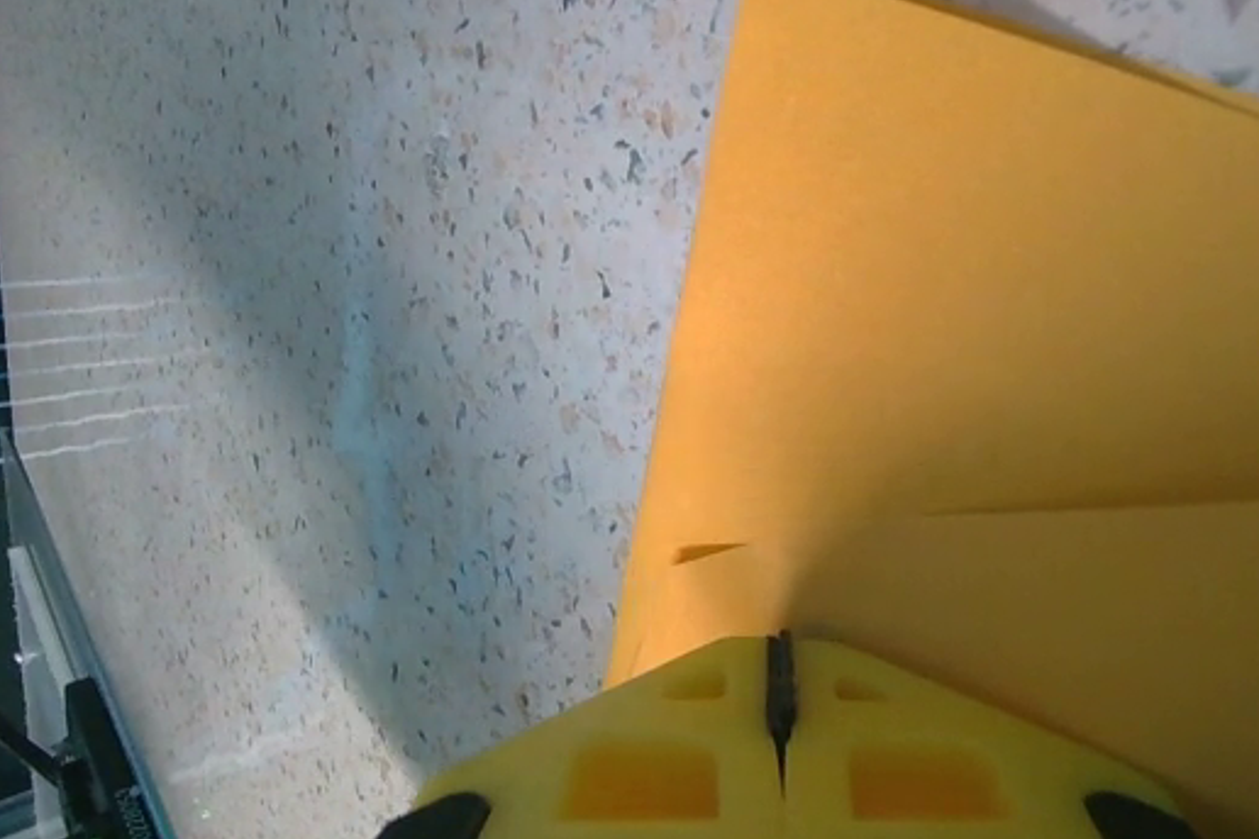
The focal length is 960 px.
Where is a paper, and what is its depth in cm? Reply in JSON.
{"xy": [1025, 279], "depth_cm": 7.0}
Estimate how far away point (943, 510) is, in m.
0.079
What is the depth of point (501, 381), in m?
0.132
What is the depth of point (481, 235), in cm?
13.2
